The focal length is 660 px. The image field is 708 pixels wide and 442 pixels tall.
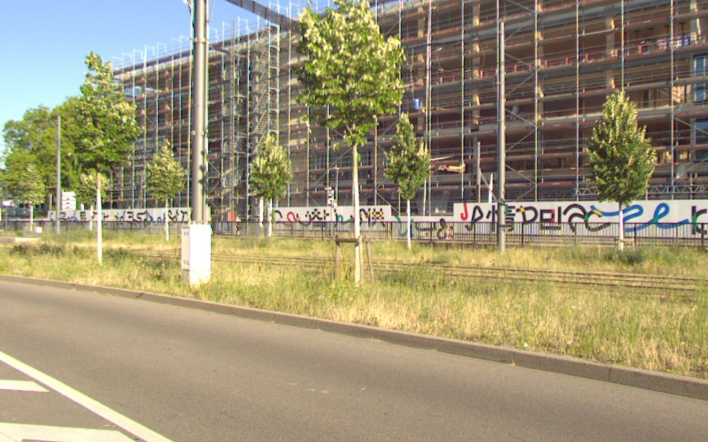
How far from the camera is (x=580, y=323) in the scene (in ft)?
28.2

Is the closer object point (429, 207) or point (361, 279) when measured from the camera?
point (361, 279)

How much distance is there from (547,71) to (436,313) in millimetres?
40415

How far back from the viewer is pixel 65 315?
34.4 feet

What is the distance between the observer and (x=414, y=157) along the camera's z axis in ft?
100

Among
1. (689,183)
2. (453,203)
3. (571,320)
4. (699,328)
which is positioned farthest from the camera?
(453,203)

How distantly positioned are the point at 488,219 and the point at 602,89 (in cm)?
1661

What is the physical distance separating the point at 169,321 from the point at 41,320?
1.96m

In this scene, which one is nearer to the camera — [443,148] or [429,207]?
[429,207]

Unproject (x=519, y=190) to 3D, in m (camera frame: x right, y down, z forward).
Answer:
(12.42, -2.24, 48.82)

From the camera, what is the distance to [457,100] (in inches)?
2189

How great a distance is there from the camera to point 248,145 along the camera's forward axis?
65.5 metres

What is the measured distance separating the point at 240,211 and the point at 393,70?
60.5 meters

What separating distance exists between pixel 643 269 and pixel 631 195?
4.39m

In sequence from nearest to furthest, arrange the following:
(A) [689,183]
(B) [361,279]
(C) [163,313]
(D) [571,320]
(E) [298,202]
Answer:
(D) [571,320] < (C) [163,313] < (B) [361,279] < (A) [689,183] < (E) [298,202]

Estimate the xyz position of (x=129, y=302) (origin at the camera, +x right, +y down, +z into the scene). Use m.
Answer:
(-4.07, 1.43, 12.18)

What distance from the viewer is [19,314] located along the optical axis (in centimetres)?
1057

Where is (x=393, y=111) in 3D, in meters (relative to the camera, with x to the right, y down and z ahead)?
(0.76, -2.03, 12.53)

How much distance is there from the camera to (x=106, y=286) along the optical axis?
46.0ft

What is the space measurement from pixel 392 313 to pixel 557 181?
4121 centimetres

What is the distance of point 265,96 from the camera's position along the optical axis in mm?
66260

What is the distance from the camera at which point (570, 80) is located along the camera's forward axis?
47.8 m

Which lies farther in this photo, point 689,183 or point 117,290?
point 689,183
